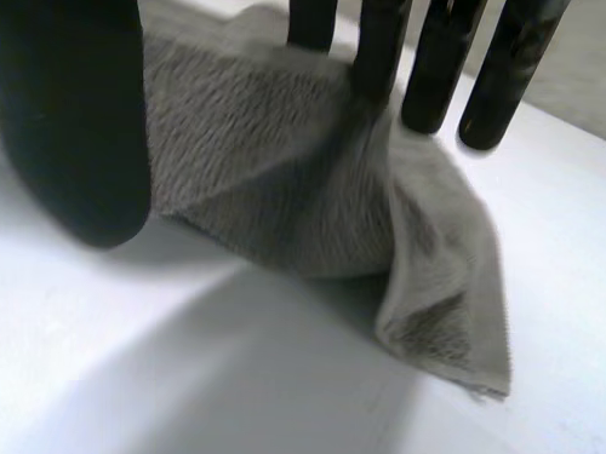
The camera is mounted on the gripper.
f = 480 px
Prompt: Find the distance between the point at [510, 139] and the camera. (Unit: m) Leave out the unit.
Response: 0.542

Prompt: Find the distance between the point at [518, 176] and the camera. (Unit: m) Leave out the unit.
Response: 0.493

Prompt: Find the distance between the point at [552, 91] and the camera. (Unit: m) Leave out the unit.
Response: 0.603

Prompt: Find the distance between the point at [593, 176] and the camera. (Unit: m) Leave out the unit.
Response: 0.526

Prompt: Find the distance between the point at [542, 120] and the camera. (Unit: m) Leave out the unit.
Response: 0.597

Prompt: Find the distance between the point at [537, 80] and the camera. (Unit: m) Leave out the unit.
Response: 0.606

